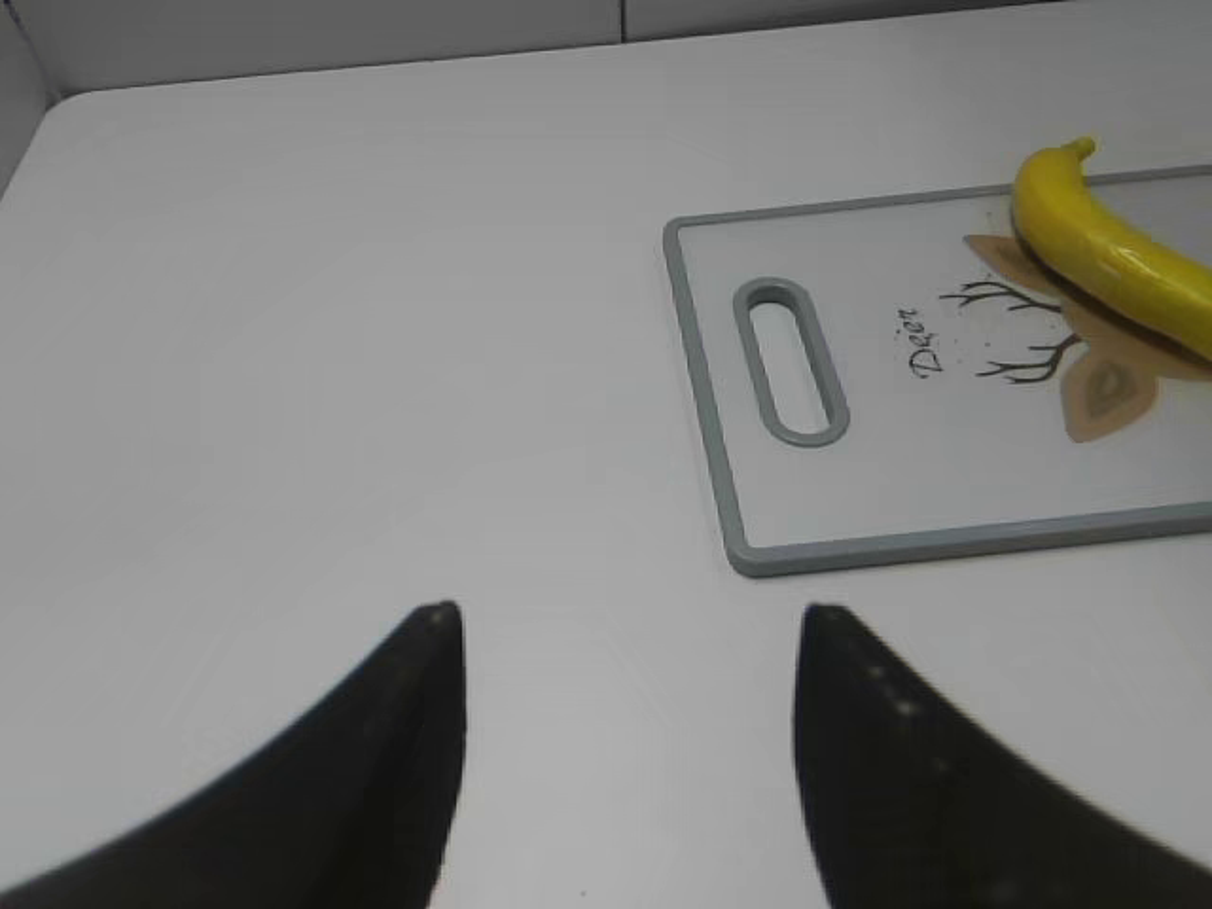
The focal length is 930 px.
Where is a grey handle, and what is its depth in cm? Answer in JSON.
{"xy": [781, 292], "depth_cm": 48.2}
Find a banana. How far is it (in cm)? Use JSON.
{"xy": [1159, 288], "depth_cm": 42.0}
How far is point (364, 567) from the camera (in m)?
0.396
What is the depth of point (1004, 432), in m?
0.416
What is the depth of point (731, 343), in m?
0.460
